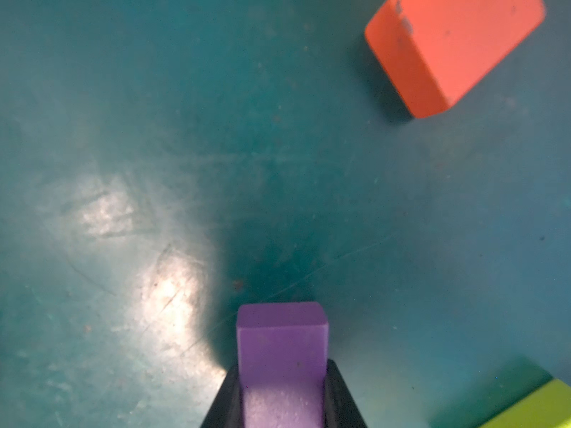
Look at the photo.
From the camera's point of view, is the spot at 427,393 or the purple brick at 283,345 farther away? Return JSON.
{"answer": "spot at 427,393"}

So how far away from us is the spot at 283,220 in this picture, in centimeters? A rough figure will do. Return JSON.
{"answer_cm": 8}

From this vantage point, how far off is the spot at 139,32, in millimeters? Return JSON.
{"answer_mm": 68}

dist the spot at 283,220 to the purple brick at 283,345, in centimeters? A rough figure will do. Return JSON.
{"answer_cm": 4}

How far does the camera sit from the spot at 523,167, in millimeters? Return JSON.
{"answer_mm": 88}

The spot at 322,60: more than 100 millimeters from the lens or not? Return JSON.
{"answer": false}

